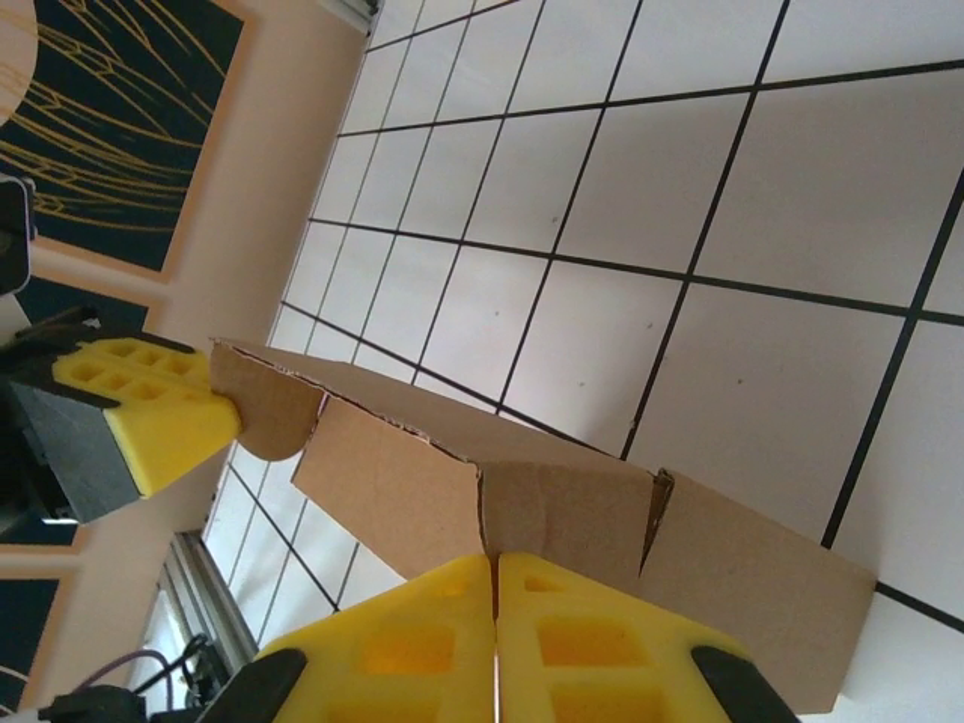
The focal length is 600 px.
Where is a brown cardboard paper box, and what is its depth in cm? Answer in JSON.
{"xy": [380, 475], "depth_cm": 18.5}
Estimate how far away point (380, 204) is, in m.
0.564
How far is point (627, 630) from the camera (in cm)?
6.8
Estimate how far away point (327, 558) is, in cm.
49.1
